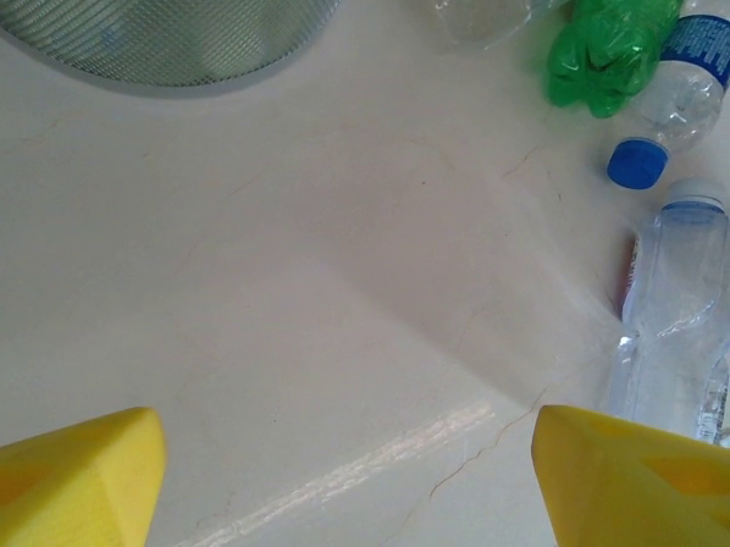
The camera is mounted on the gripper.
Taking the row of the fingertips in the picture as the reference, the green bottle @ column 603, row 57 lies above it.
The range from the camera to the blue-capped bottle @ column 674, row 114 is 290 millimeters.
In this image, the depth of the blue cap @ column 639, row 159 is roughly 293 millimeters.
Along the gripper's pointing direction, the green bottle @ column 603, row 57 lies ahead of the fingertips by 229 millimeters.
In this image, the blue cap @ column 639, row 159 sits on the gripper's right.
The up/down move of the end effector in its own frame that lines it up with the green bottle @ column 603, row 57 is 55 millimeters up.
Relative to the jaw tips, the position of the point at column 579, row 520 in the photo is lower.
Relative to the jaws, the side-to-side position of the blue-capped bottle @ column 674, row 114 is 201 millimeters right.
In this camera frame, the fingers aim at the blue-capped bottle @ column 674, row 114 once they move up.
